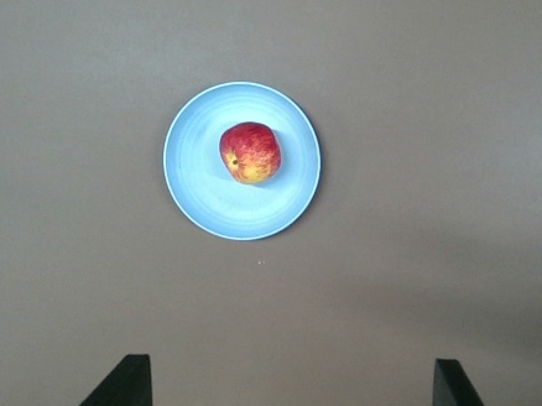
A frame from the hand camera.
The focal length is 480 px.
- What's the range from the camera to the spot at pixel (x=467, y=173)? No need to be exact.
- About 602 mm
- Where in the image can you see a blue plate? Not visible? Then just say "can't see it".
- (x=220, y=201)
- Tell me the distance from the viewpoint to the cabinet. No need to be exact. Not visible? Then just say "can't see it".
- can't see it
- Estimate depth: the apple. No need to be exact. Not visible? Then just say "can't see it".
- About 559 mm
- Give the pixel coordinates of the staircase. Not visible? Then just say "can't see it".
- can't see it
